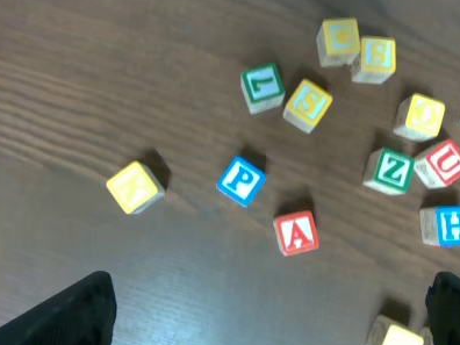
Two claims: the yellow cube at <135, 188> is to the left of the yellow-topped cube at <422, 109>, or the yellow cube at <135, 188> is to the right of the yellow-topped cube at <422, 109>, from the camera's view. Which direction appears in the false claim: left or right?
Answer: right
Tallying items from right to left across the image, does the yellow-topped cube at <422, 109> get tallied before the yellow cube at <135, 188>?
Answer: yes
